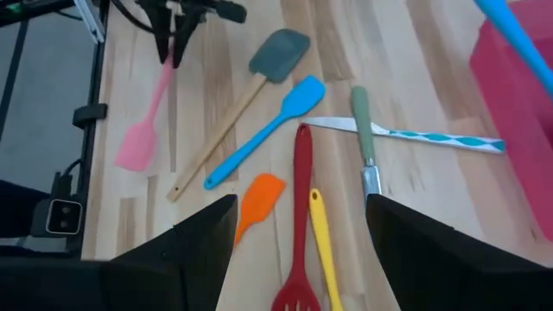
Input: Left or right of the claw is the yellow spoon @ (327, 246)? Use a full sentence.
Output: To center on the yellow spoon @ (327, 246), the arm must translate right.
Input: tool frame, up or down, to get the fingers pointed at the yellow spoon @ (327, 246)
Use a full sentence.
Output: In the tool frame, pointing straight at the yellow spoon @ (327, 246) requires the gripper to move down.
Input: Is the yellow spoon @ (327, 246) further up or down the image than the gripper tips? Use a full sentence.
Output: The yellow spoon @ (327, 246) is further down in the image.
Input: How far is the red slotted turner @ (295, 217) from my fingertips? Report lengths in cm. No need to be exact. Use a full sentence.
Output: The red slotted turner @ (295, 217) lies roughly 22 cm from the fingertips.
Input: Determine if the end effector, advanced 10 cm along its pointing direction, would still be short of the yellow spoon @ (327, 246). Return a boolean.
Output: True
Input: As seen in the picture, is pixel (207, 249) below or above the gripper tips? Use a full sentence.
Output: Pixel (207, 249) appears below the gripper tips in the picture.
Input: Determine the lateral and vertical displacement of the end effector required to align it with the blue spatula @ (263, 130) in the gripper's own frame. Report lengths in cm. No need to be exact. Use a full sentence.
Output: The in-plane displacement from the gripper axis to the blue spatula @ (263, 130) amounts to 3 cm left and 4 cm down.
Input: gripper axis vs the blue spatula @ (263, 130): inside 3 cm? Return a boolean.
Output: False
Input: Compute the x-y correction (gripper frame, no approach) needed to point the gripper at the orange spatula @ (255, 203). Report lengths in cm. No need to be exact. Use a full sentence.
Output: To line the gripper up with the orange spatula @ (255, 203) in its own frame, it should move 4 cm left and 12 cm down.
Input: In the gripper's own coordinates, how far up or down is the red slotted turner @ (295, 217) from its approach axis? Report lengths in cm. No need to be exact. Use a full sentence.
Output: The gripper's vertical error to the red slotted turner @ (295, 217), expressed in its own frame, is 12 cm down.
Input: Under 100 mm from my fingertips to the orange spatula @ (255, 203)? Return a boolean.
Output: False
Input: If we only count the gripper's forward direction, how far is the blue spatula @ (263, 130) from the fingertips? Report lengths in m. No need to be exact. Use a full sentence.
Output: The along-axis distance from the fingertips to the blue spatula @ (263, 130) works out to 0.27 m.
